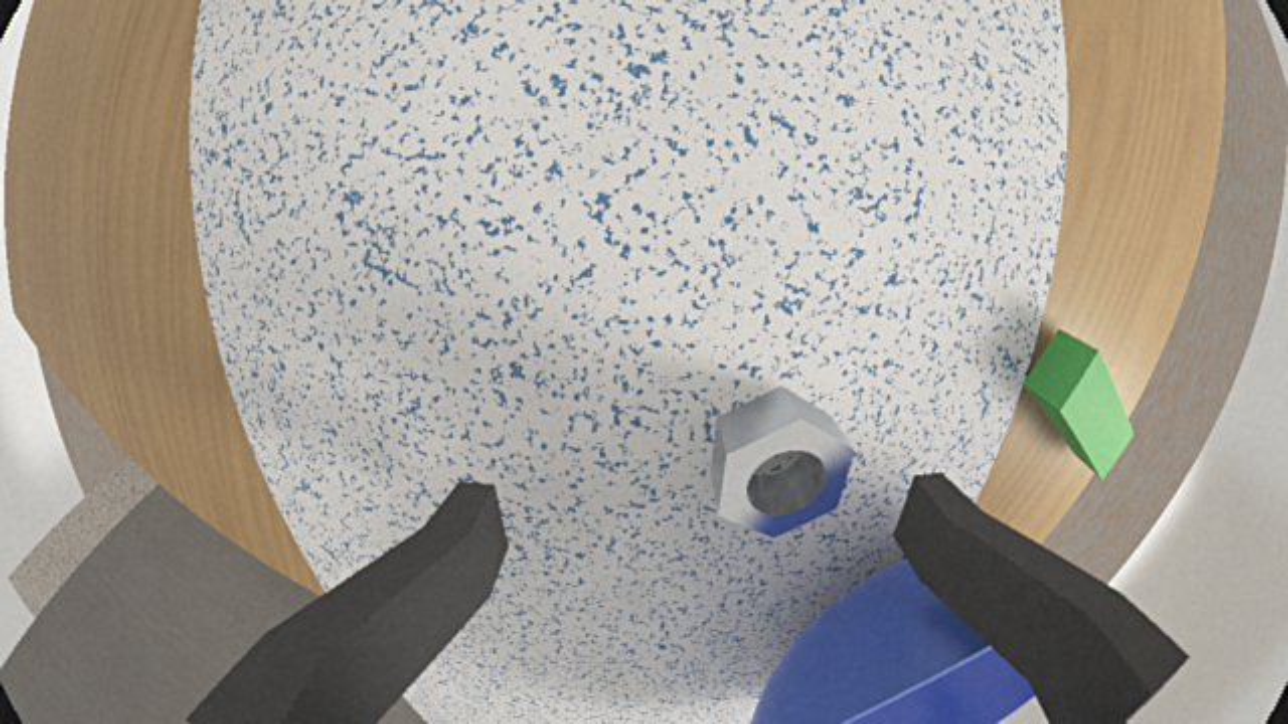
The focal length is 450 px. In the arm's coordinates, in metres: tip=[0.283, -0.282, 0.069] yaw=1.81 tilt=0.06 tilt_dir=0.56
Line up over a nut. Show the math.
Nut: at (785, 487)
Where the gripper would land: (704, 474)
Gap right in the picture ≈ 0.022 m
Gap up in the picture ≈ 0.000 m
Picture right, in the arm's axes = (cos(yaw), sin(yaw)) = (cos(1.81), sin(1.81)) = (-0.237, 0.972)
Picture up, in the arm's axes = (-sin(yaw), cos(yaw)) = (-0.972, -0.237)
Move = gap right × picture right + gap up × picture up = 0.022 × (-0.237, 0.972) + 0.000 × (-0.972, -0.237) = (-0.005, 0.021) m
New position = tip + move = (0.283, -0.282) + (-0.005, 0.021) = (0.278, -0.261) m
Distance to move = √((-0.005)² + 0.021²) = 0.022 m
Lined up to begin with (within 0.02 m)? 0.022 ≥ 0.02, so no
